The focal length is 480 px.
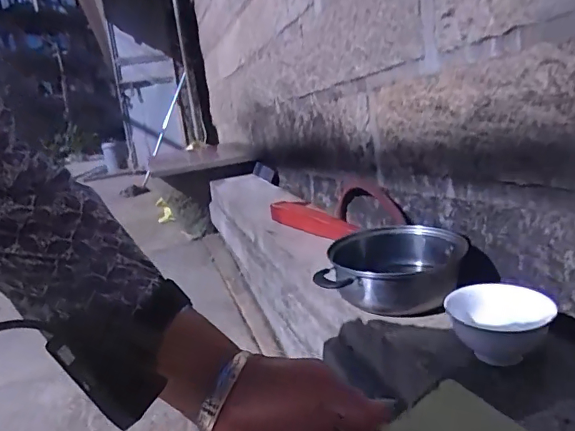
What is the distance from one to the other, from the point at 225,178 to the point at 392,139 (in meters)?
1.125

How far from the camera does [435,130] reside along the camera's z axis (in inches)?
35.46

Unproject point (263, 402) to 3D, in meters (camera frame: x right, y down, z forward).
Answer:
(-0.016, 0.125, 0.323)

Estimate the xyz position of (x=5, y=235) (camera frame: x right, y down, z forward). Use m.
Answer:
(-0.172, 0.012, 0.295)

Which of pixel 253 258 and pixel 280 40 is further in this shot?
pixel 280 40

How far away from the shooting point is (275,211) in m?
1.295

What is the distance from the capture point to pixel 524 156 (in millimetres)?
713

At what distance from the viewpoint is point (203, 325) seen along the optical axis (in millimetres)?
343

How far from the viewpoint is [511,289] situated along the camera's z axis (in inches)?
25.61

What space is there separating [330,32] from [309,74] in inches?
9.70

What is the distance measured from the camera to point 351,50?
1.135 meters

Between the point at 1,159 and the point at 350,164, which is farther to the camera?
the point at 350,164

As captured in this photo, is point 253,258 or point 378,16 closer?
point 378,16

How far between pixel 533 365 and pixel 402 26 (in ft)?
2.194

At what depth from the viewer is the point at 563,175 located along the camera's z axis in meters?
0.660

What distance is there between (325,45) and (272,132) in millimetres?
650

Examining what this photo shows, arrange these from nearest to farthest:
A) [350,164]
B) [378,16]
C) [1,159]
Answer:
1. [1,159]
2. [378,16]
3. [350,164]

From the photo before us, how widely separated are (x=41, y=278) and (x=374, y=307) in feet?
1.750

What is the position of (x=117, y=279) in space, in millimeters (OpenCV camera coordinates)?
(-112, 42, 318)

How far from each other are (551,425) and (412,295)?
0.337 meters

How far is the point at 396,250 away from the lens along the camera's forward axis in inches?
35.77

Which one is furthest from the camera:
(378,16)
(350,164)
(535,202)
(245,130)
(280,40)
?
(245,130)

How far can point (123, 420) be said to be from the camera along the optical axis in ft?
0.913
